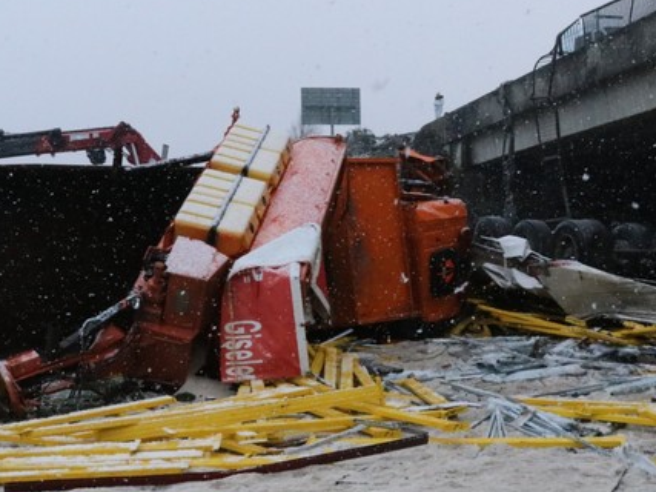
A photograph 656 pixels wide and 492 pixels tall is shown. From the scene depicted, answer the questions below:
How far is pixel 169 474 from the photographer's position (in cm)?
422

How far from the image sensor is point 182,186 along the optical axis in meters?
9.09

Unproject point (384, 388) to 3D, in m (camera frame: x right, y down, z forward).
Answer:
(0.46, 1.16, 6.43)

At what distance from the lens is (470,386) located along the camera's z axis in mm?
6268

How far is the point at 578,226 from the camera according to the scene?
16821mm

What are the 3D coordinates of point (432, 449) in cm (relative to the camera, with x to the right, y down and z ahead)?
(62, 120, 466)

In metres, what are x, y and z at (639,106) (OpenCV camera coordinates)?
(6.25, -2.80, 15.81)

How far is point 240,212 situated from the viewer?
7.22 metres

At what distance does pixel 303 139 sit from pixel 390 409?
166 inches

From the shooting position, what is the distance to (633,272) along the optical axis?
963 centimetres

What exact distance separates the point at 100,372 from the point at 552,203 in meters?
20.4

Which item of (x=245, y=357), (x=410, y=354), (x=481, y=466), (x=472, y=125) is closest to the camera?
(x=481, y=466)

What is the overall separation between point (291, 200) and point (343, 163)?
0.92 m

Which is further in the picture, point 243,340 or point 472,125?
point 472,125

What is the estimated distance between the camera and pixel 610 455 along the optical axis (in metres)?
4.34

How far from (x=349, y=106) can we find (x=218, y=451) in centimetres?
3554

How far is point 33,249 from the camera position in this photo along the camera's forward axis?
8.31m

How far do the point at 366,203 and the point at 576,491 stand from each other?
5097mm

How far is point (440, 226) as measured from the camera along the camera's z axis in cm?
894

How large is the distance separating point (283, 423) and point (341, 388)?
1.10 m

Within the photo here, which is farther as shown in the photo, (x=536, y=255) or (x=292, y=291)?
(x=536, y=255)

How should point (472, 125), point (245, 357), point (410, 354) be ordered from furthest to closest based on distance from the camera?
point (472, 125) → point (410, 354) → point (245, 357)
